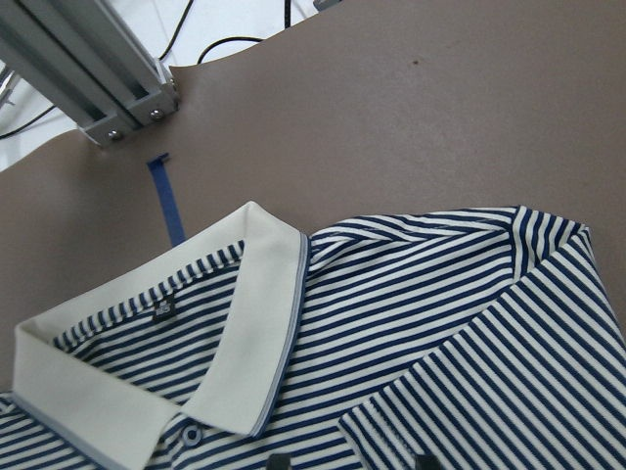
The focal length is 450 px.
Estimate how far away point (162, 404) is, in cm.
24.5
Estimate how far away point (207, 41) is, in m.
0.495
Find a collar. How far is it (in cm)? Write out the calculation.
Position in the image: (113, 420)
Edges: (50, 426), (301, 293)
Size in the image = √((301 − 50)² + (426 − 293)²) = 284 px
True size ≈ 16.1 cm
Distance from the camera = focal length × true size ÷ size in the image = 450 × 16.1 ÷ 284 = 25.5 cm
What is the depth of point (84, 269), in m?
0.297
